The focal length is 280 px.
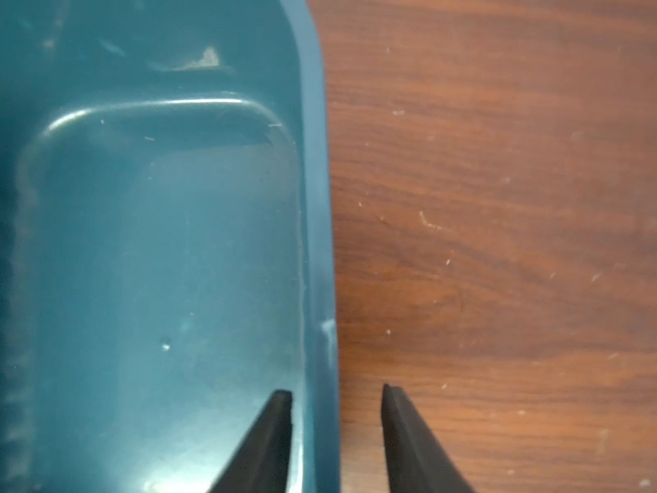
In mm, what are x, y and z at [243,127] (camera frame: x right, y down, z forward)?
(-41, -54, 134)

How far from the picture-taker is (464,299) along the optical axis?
0.126m

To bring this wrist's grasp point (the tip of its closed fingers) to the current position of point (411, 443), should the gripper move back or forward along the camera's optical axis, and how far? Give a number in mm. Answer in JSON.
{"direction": "back", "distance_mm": 30}

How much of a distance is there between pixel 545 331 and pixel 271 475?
12.5 centimetres

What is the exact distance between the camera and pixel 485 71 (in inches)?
5.55

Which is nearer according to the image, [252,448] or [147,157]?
[252,448]

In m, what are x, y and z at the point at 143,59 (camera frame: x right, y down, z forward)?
(-0.078, -0.073, 0.116)

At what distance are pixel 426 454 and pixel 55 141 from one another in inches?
7.58

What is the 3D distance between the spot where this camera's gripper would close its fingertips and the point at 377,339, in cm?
3.6

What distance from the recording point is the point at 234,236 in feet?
0.427

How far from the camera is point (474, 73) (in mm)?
141

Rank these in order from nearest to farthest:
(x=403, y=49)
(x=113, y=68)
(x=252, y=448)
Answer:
(x=252, y=448)
(x=113, y=68)
(x=403, y=49)

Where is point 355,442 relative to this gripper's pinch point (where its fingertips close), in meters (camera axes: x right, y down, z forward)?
(0.008, 0.028, 0.026)

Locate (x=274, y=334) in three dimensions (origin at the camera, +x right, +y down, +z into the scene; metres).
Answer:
(-0.024, 0.036, 0.122)

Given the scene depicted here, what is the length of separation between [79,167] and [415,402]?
0.188 metres

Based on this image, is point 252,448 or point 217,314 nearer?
point 252,448

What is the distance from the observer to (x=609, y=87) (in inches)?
5.47

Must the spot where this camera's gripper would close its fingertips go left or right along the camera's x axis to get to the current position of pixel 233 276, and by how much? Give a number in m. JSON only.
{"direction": "left", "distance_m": 0.048}

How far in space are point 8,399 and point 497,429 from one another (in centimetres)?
21.4

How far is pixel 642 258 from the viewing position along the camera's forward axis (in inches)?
5.00

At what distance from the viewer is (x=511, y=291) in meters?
0.127

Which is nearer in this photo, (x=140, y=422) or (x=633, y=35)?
(x=140, y=422)

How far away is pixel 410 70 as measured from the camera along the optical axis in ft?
0.456

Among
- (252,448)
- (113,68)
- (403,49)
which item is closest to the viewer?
(252,448)

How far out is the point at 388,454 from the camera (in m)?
0.084

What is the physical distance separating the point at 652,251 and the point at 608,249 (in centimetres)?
1.9

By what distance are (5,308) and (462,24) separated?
0.832ft
